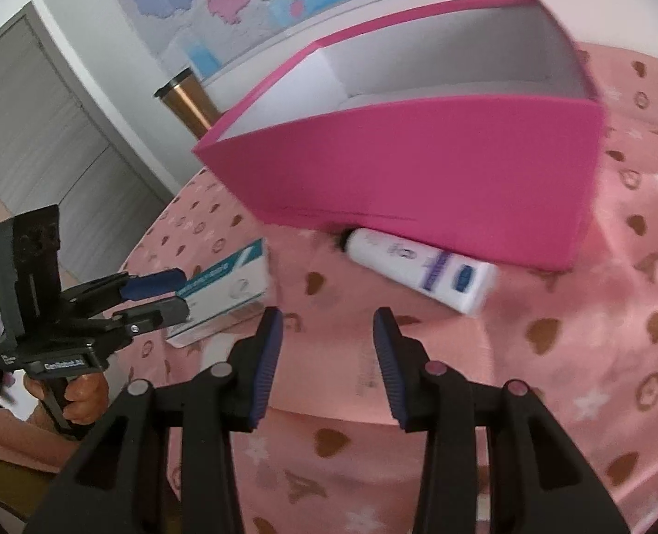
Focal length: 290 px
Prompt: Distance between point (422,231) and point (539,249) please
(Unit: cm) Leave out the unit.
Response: 7.1

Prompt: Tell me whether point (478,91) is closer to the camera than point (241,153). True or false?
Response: false

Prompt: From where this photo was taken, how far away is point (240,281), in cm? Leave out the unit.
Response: 22.2

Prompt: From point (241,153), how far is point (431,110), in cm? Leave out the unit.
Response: 14.4

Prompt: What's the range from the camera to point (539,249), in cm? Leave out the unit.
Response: 12.0

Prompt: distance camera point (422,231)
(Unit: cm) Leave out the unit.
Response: 16.4

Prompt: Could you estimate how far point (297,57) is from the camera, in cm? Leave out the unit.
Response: 28.7

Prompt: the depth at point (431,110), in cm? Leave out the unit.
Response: 8.9

